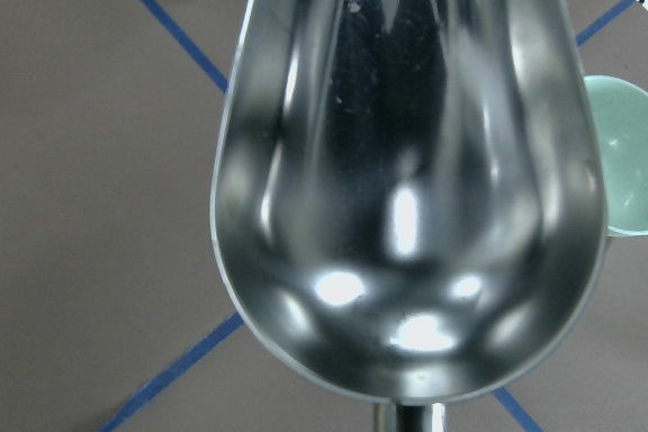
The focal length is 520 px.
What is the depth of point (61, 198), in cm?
35.8
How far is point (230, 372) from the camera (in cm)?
35.1
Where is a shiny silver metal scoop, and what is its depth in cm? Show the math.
Location: (408, 200)
Opposite edges: (213, 234), (604, 234)
Apparent size = 604 − 213 = 391 px
Real size ≈ 10.7 cm
Distance = focal length × real size ÷ apparent size = 520 × 10.7 ÷ 391 = 14.2 cm
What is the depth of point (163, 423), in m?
0.334
